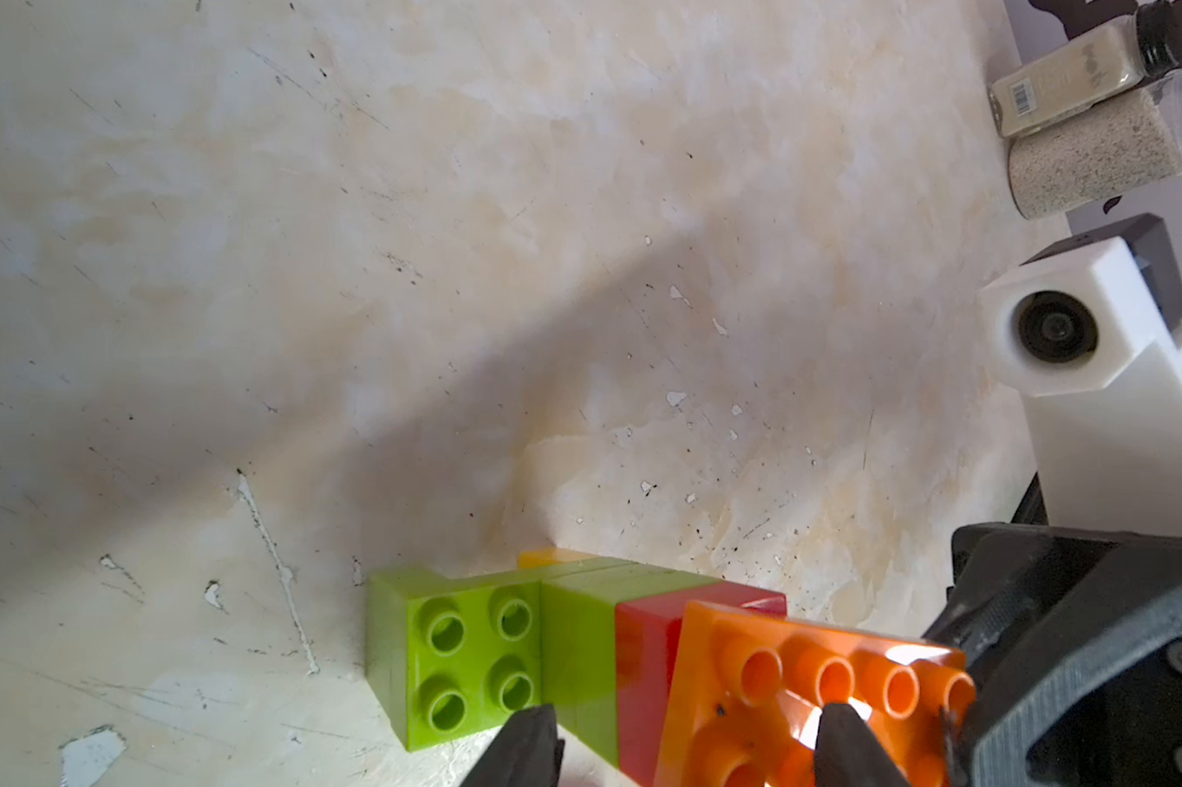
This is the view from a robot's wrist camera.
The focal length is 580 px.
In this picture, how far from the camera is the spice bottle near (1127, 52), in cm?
Around 38.6 centimetres.
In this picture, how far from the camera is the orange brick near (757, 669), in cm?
Around 9.7 centimetres.
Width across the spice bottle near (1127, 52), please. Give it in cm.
Around 4.4 centimetres.
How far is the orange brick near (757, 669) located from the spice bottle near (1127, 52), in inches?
Around 19.1 inches.
